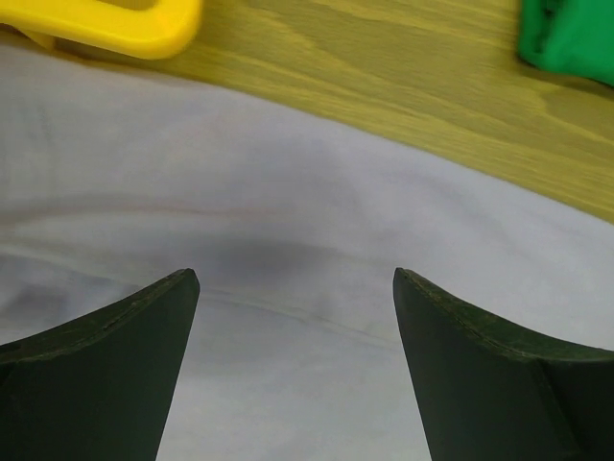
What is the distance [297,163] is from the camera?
197 millimetres

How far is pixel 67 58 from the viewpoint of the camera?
0.167 metres

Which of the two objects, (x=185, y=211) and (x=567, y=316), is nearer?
(x=185, y=211)

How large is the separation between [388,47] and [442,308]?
15.5 centimetres

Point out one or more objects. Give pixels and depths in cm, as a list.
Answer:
- cloth (289, 241): 20.1 cm

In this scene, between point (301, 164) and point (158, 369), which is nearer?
point (158, 369)

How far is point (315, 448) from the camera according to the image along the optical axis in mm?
221

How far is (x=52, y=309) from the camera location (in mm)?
182

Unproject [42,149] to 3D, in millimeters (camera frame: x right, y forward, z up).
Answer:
(-124, 172, 40)

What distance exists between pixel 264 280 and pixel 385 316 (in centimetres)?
7.4

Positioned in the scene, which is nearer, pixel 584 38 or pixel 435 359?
pixel 435 359

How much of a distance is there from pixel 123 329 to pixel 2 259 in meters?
0.129

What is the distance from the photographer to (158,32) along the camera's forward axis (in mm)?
120

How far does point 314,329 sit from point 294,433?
6.4 centimetres

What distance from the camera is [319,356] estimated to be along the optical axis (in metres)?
0.214

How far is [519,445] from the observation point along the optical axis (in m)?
0.068

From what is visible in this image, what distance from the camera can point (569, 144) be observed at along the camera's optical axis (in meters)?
0.228

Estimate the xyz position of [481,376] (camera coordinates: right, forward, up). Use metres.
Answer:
(0.036, 0.077, -0.029)
